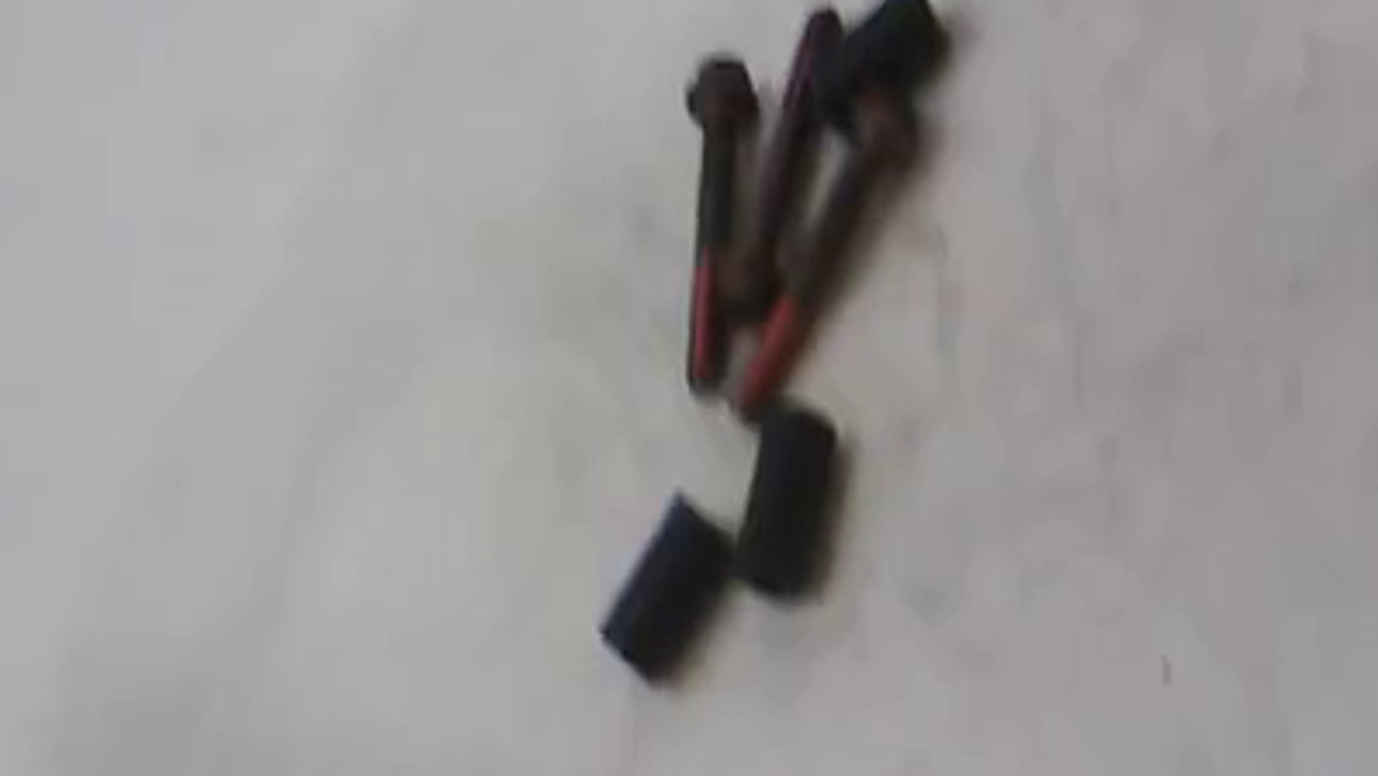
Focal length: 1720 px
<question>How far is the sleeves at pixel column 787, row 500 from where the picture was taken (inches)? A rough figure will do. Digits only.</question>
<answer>14</answer>
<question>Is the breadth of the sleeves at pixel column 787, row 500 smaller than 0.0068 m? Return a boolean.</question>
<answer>false</answer>
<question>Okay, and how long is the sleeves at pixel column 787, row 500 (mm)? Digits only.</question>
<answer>38</answer>
